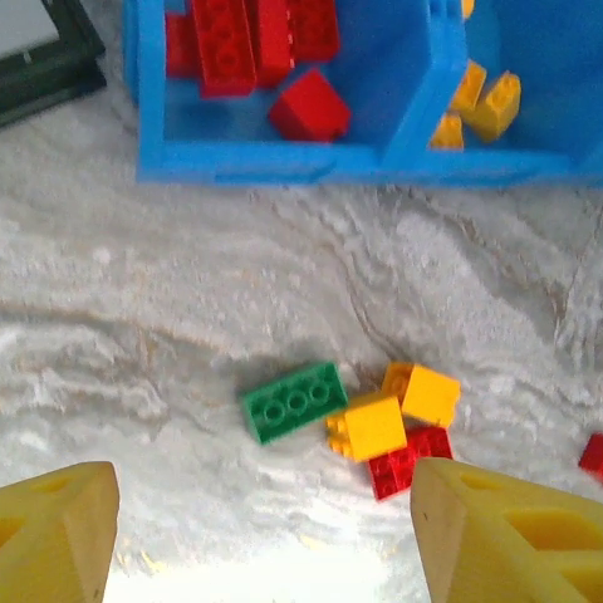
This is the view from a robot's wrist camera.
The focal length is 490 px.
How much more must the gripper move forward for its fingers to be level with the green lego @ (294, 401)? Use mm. 186 mm
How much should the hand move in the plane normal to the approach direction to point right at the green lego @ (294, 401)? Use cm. Right: 2.1 cm, down: 12.0 cm
